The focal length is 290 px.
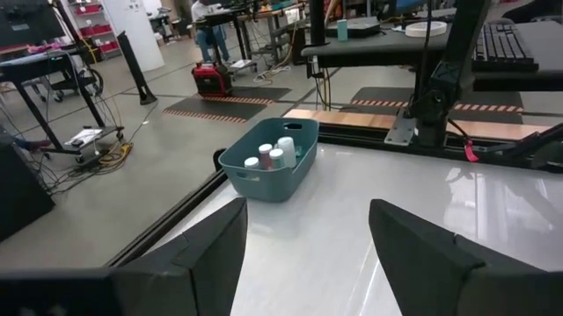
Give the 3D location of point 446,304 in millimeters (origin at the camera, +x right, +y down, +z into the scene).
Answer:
(37, 33, 64)

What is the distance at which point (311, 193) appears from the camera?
1.719ft

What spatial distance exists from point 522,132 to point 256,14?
14.005ft

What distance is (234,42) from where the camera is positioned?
475.2cm

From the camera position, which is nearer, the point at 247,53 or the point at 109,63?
the point at 247,53

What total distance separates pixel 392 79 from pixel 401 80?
99 millimetres

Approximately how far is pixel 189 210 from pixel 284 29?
4.466 metres

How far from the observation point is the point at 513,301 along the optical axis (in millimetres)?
48

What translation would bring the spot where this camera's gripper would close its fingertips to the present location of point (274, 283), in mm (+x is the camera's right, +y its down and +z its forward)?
(-23, 145, 271)

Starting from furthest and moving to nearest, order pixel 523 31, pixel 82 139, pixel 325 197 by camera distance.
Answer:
pixel 82 139 → pixel 523 31 → pixel 325 197

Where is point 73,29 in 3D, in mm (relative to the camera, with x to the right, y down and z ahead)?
(-1965, -1227, 2629)

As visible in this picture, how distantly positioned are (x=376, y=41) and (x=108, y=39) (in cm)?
562.7

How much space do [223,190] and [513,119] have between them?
2587 mm

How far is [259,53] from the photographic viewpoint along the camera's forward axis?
463.7cm

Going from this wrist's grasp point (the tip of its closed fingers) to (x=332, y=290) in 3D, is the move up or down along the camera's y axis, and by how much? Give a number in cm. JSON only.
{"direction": "down", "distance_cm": 14.5}

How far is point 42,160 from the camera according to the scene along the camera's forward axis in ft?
9.620

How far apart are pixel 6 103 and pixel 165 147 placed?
181.8 cm

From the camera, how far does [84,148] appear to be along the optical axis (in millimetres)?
2906

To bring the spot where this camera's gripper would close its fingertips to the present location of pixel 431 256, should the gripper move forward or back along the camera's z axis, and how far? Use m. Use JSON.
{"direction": "back", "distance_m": 0.040}

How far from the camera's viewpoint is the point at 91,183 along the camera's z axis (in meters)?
2.467

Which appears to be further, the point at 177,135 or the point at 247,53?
the point at 247,53

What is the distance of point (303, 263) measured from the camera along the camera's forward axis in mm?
399

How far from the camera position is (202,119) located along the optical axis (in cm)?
329.0

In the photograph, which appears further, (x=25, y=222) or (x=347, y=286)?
(x=25, y=222)

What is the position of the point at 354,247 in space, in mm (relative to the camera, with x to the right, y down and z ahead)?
(102, 125, 409)

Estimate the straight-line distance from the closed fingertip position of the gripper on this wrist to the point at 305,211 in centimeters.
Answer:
38.4

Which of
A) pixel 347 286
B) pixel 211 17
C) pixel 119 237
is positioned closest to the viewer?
pixel 347 286
